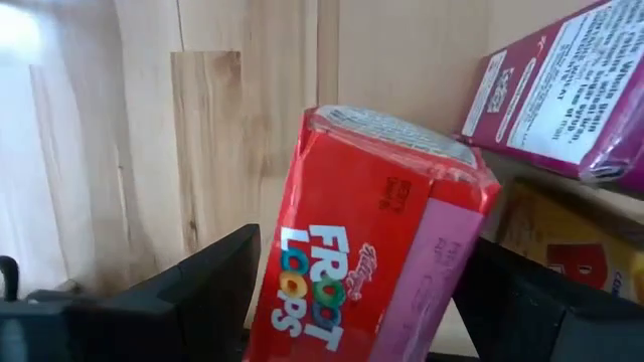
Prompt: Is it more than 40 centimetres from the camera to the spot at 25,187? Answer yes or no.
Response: No

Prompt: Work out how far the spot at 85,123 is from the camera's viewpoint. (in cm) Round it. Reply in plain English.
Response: In camera coordinates, the spot at 85,123 has a depth of 21 centimetres.

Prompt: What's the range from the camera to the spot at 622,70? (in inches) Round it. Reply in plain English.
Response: The spot at 622,70 has a depth from the camera of 3 inches.

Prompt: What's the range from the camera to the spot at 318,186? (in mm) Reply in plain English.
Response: The spot at 318,186 sits 71 millimetres from the camera.

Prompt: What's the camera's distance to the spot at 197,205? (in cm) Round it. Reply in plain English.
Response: The spot at 197,205 appears at a camera distance of 21 centimetres.

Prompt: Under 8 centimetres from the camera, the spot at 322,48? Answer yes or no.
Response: No

